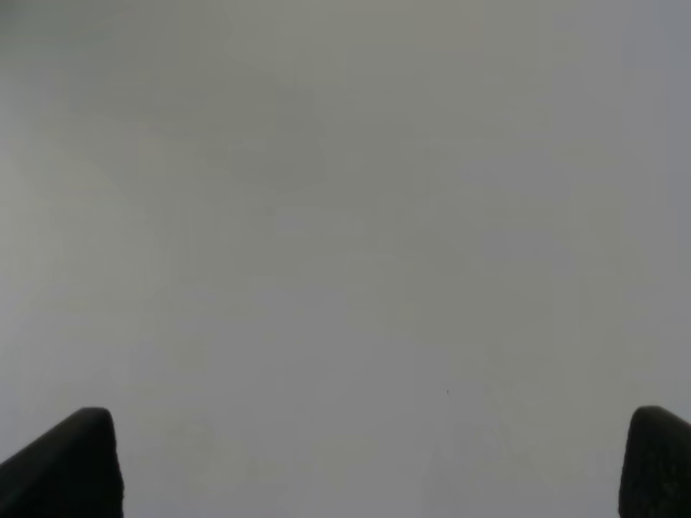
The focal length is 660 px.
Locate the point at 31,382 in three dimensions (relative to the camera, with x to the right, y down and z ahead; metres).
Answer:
(-0.161, 0.062, 0.339)

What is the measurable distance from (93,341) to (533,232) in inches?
9.92

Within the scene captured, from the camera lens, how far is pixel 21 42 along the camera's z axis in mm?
400

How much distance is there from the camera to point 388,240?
376mm

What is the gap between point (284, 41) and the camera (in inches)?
16.45

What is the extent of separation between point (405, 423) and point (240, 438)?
87 mm

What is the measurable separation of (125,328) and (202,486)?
0.296 ft

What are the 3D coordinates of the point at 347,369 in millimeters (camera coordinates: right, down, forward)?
(0, 58, 352)

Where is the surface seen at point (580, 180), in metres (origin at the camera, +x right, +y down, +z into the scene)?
(0.141, -0.049, 0.402)

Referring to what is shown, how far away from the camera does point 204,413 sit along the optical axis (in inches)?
13.46

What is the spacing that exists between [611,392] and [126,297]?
0.882ft

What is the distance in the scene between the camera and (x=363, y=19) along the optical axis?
431mm

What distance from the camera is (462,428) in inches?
13.91

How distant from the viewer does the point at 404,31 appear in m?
0.431

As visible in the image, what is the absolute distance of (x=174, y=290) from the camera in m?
0.355

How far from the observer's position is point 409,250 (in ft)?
1.230

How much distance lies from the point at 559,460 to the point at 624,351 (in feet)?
0.236

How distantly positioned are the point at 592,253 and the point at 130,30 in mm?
310
